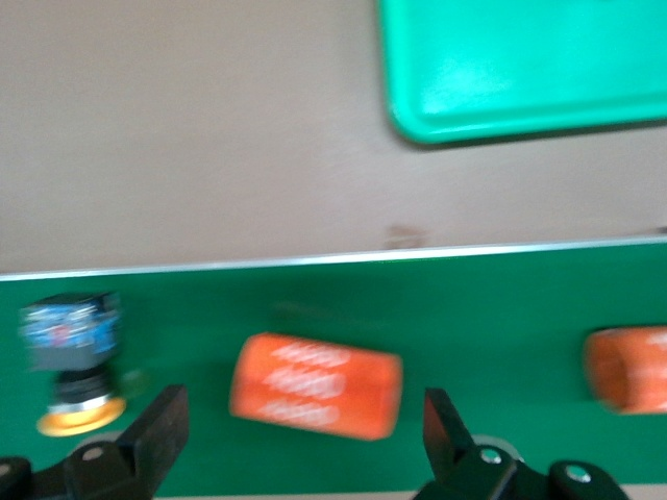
Moving straight along its axis, the tool tip reaches the level of the orange cylinder at (316, 386) after 0.04 m.
